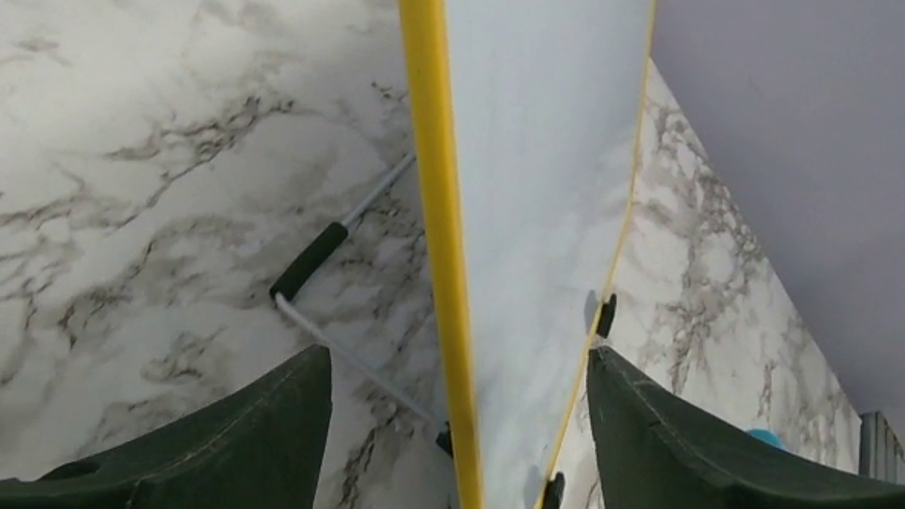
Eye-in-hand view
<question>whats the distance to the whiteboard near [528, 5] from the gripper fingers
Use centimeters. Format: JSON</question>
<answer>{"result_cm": 8.6}</answer>
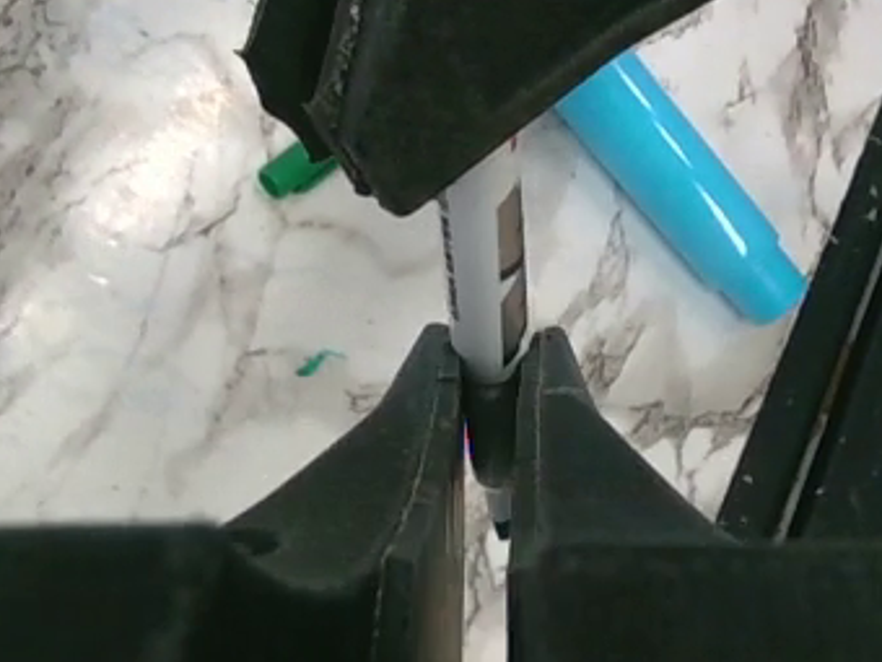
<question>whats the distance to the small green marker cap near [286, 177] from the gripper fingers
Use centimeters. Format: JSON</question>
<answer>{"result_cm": 17.3}</answer>
